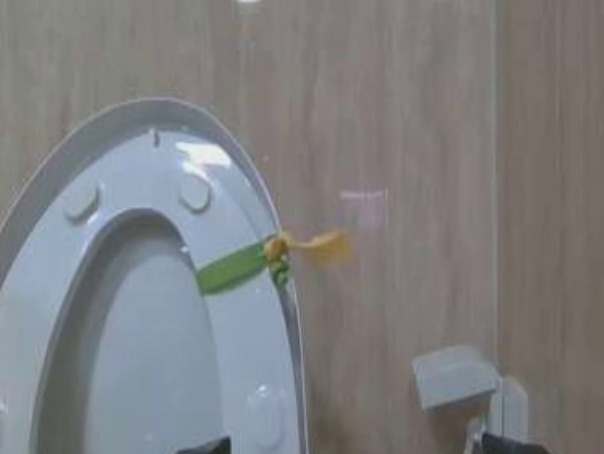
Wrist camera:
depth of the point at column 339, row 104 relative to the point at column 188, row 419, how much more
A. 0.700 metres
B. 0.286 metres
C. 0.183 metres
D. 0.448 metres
B
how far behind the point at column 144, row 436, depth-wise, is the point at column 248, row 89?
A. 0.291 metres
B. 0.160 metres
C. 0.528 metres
A
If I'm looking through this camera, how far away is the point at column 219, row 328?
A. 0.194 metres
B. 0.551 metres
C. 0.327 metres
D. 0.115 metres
B
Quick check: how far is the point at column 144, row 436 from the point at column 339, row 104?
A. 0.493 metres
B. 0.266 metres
A
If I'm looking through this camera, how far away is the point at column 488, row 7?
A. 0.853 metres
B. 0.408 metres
A
